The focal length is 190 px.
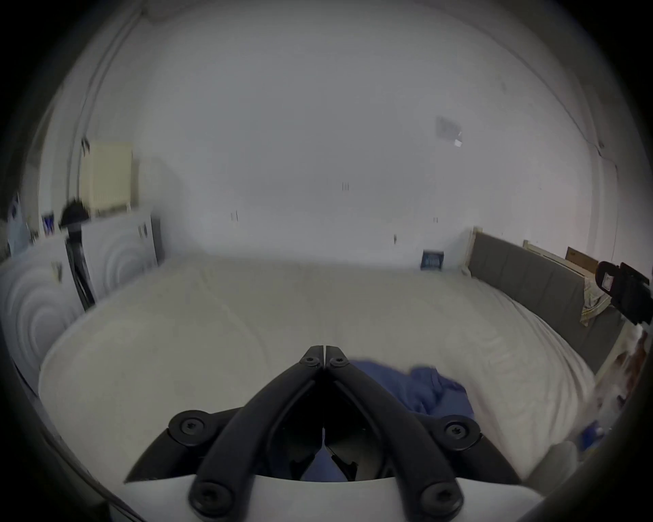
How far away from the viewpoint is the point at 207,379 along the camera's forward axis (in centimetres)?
32.7

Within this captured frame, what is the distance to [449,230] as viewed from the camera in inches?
44.32

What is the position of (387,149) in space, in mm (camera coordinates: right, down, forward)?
(350, -648, 955)

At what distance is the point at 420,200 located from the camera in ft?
3.472

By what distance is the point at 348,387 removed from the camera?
0.223 feet

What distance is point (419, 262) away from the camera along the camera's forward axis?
1.190 m

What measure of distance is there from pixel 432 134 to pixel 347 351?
1278 mm

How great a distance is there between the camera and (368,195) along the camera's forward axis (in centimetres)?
104.1

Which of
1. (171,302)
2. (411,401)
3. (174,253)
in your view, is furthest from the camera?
(174,253)

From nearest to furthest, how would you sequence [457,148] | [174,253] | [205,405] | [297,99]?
1. [205,405]
2. [297,99]
3. [457,148]
4. [174,253]

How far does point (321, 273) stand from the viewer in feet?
3.173

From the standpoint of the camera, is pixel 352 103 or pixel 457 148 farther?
pixel 457 148

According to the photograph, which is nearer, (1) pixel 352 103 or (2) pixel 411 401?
(2) pixel 411 401

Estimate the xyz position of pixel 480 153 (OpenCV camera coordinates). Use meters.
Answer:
(1.097, -0.776, 0.945)

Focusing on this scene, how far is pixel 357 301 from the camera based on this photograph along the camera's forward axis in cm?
72.2

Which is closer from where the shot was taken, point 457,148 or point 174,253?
point 457,148

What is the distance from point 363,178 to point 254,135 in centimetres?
67.4

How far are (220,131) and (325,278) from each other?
106.7cm

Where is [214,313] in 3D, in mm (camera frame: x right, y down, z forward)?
(-368, 168, 550)

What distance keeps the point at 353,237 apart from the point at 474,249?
0.836m

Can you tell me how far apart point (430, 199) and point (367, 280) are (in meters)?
0.668

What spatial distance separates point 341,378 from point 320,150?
3.604 feet

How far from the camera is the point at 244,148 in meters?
0.920
